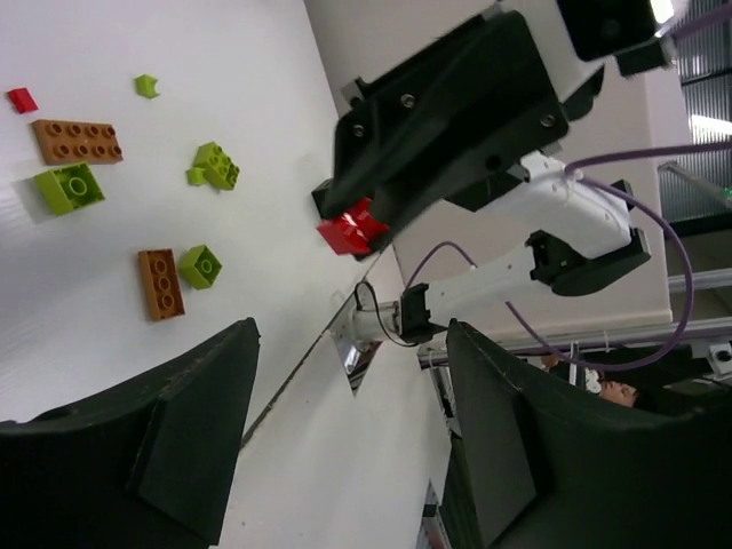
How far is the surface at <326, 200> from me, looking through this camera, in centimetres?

18.8 cm

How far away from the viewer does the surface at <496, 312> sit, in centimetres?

103.7 cm

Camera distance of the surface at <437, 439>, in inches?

44.7 in

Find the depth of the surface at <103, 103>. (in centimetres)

38.9 cm

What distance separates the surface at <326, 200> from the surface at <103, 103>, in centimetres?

31.7 cm

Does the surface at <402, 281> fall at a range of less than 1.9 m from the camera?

yes

